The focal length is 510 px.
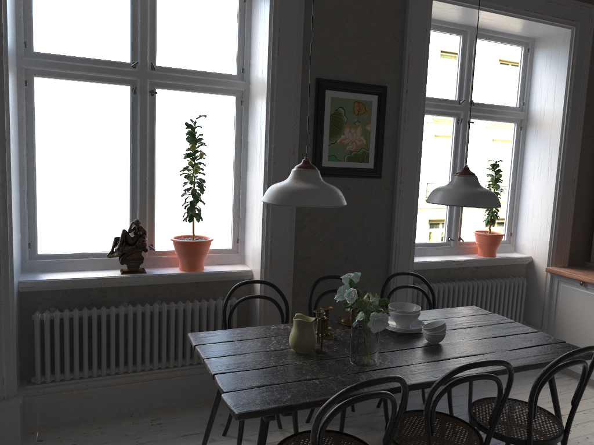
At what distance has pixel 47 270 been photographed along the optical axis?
3.07 m

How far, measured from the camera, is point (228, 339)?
259 cm

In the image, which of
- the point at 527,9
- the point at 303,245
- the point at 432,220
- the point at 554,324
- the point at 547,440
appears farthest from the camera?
the point at 432,220

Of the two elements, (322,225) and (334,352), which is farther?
(322,225)

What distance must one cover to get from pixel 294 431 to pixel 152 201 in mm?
1660

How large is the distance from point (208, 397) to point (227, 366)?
1.32 m

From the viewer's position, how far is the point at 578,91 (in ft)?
13.6

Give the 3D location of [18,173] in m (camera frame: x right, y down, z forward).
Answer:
(-1.71, -0.28, 2.92)

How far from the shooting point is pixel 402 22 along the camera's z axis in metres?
3.43

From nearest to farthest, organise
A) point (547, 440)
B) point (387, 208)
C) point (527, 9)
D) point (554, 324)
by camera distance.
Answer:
point (547, 440) < point (387, 208) < point (527, 9) < point (554, 324)

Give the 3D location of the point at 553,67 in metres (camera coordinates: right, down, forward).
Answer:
(1.93, -1.28, 4.23)

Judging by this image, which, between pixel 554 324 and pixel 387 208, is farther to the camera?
pixel 554 324

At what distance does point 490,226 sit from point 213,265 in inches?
92.3

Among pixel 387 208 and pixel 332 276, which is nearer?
pixel 332 276

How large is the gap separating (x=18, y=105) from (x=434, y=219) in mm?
6831

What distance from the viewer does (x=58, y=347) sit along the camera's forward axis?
2.92m

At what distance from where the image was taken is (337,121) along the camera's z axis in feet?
10.9

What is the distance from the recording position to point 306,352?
2451mm

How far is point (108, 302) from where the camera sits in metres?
3.10

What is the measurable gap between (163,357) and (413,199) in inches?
77.2

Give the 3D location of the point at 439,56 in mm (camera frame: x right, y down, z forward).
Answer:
(1946, -2677, 8277)

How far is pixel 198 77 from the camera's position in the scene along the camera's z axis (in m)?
3.29

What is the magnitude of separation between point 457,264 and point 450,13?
6.27 ft
